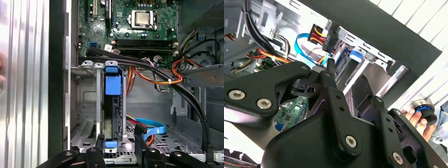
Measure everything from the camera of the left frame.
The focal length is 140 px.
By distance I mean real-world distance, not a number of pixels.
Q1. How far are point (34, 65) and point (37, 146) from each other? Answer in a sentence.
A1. The segment joining point (34, 65) and point (37, 146) has a length of 20.5 centimetres.

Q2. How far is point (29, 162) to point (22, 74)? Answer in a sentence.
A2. The distance of point (29, 162) from point (22, 74) is about 22.3 centimetres.

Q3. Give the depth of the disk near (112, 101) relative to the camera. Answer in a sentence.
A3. The z-distance from the camera to the disk near (112, 101) is 20.0 centimetres.

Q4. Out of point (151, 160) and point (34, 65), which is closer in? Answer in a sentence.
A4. Weighing point (151, 160) against point (34, 65) for camera distance, the nearer is point (151, 160).

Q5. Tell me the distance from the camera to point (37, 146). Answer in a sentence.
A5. The depth of point (37, 146) is 34.5 centimetres.

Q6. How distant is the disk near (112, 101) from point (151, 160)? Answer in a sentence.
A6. The Euclidean distance from point (151, 160) to the disk near (112, 101) measures 11.2 centimetres.

